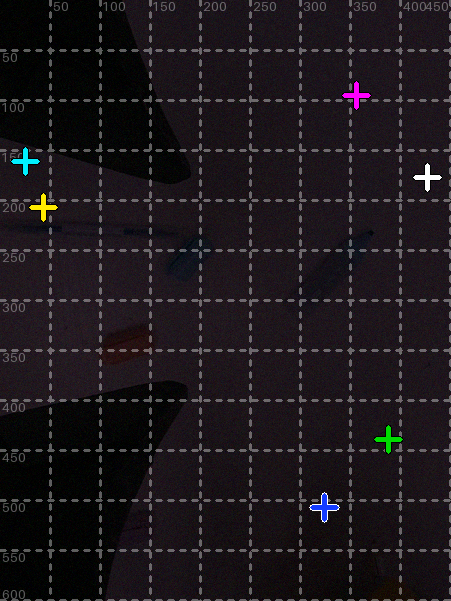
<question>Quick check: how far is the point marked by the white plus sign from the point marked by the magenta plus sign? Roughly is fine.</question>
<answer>4 inches.</answer>
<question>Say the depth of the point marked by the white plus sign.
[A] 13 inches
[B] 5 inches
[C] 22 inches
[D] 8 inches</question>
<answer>[A] 13 inches</answer>
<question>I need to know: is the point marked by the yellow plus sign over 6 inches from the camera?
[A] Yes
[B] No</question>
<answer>[A] Yes</answer>
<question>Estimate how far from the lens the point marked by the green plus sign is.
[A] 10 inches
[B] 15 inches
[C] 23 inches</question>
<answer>[B] 15 inches</answer>
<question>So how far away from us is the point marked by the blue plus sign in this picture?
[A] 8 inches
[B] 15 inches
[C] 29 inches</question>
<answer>[B] 15 inches</answer>
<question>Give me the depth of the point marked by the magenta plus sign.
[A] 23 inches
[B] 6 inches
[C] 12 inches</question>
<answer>[C] 12 inches</answer>
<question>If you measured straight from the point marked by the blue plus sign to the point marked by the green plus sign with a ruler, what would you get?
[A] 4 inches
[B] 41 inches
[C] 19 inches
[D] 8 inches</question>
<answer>[A] 4 inches</answer>
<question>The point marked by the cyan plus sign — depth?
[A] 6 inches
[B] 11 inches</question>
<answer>[B] 11 inches</answer>
